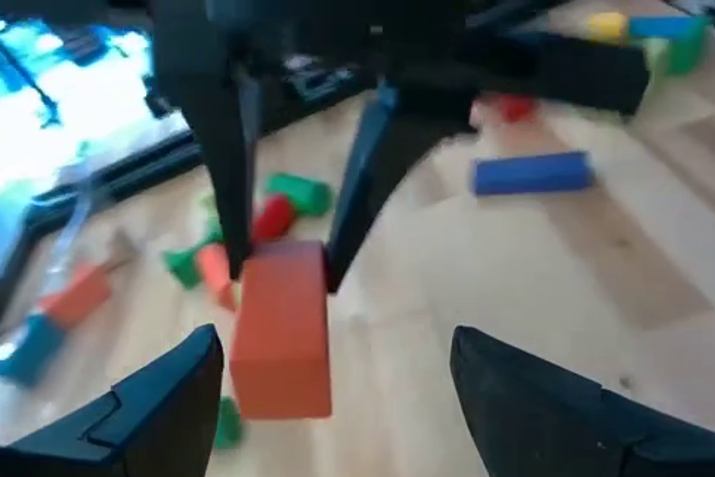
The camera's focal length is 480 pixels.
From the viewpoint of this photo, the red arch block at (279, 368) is 0.137 metres away.
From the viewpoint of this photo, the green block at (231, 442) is 0.299 metres away.
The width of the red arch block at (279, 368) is 0.027 metres.
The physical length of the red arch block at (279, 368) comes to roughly 0.062 metres.
